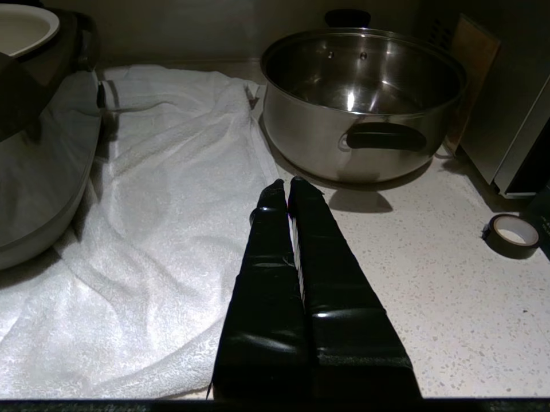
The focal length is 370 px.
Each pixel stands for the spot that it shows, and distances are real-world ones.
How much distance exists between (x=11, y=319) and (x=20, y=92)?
19.5cm

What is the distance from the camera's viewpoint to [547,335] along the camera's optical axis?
342mm

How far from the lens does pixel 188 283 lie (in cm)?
35.0

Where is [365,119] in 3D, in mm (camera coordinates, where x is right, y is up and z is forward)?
(91, 87, 375)

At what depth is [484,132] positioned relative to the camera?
1.464ft

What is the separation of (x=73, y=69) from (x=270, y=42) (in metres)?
0.371

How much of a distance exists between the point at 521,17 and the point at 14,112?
479mm

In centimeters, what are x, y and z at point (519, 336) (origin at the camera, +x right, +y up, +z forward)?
(22.1, -11.9, 34.0)

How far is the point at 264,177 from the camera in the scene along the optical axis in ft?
1.517

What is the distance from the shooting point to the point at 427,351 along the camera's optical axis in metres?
0.323

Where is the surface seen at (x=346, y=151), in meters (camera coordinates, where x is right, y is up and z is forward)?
(0.079, 0.061, 0.414)

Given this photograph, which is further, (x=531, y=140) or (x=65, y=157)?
(x=531, y=140)

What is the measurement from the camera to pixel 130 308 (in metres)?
0.328

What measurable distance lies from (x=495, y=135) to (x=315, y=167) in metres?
0.208

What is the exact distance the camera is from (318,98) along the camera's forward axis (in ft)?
1.805

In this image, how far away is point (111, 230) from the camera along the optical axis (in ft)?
1.269

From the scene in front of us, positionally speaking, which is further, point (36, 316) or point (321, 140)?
point (321, 140)

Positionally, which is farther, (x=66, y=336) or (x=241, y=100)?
(x=241, y=100)

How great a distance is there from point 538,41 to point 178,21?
50.0cm

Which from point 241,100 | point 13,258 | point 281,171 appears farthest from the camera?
point 241,100

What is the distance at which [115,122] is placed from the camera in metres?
0.516

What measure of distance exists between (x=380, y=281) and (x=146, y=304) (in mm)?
225

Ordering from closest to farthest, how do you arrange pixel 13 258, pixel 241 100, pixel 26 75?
1. pixel 26 75
2. pixel 13 258
3. pixel 241 100
